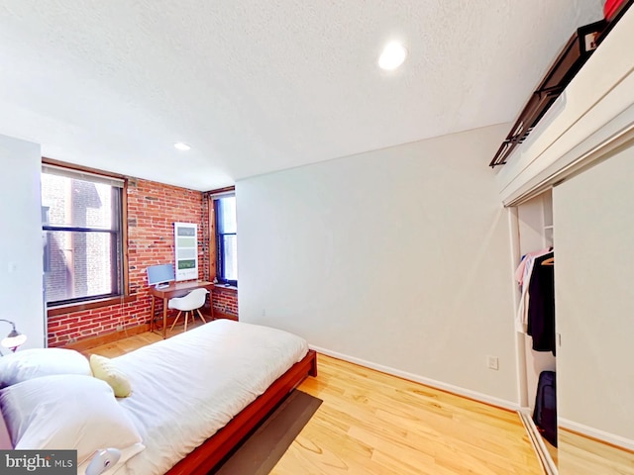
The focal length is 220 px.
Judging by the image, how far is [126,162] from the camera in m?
2.97

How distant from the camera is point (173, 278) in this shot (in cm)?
407

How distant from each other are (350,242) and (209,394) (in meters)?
1.94

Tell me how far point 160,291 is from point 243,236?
1.55 meters

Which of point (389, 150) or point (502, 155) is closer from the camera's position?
point (502, 155)

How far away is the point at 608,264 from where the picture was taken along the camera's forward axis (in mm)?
927

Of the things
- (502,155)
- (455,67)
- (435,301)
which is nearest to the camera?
(455,67)

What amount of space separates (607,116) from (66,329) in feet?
17.0

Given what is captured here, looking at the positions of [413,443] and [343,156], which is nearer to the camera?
[413,443]

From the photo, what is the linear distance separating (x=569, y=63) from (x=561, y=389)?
1.62m

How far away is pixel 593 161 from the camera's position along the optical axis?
92cm

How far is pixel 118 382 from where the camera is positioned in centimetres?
142

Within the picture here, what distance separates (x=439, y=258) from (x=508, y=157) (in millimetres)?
1002

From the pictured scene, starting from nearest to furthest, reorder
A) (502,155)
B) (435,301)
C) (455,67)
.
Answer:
(455,67)
(502,155)
(435,301)

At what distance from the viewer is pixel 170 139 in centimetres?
228

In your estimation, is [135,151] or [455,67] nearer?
[455,67]

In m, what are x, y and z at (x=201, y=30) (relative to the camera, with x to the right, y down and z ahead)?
(-0.59, -1.05, 1.12)

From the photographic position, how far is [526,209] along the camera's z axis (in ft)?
6.11

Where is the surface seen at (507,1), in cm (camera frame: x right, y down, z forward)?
(85, -106, 99)

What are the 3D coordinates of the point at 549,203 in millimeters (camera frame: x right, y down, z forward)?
(1826, -269, 1732)

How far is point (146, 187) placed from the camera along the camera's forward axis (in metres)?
3.82

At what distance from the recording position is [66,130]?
6.95ft

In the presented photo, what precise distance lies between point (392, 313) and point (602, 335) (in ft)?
5.21
